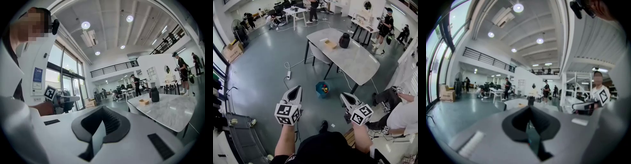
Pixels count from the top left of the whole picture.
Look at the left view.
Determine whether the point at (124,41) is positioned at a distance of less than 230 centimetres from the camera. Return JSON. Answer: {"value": false}
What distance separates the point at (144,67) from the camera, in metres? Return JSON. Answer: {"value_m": 3.935}
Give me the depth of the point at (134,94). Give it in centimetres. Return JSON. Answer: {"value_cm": 360.1}
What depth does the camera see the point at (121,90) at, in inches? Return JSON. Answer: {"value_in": 135.7}
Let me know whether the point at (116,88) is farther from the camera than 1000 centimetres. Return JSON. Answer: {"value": false}
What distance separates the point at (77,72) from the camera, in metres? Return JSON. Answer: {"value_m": 3.690}
